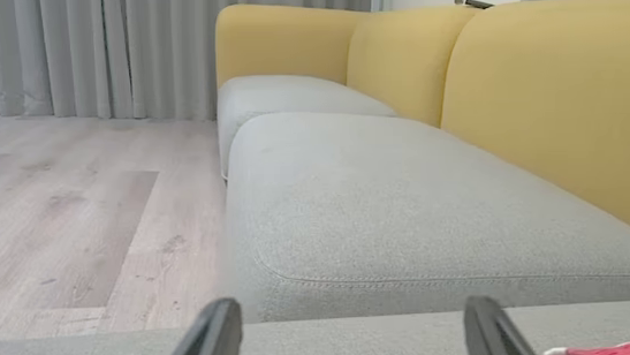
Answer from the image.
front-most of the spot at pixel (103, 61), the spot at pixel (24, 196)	The spot at pixel (24, 196).
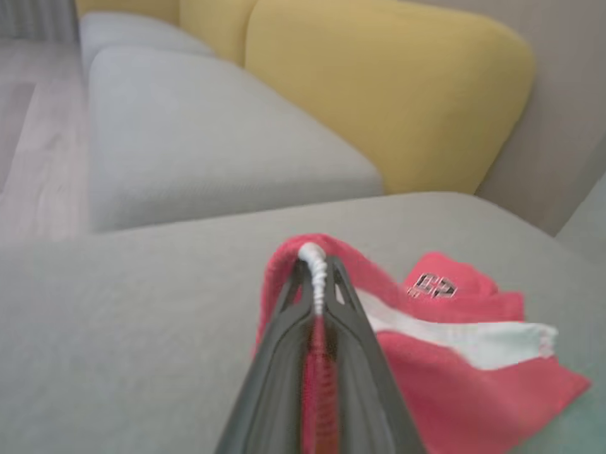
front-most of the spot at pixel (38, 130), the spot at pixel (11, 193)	The spot at pixel (11, 193).
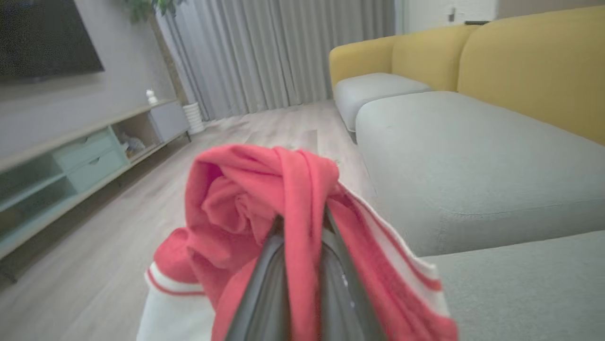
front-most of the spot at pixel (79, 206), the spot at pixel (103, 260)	The spot at pixel (103, 260).
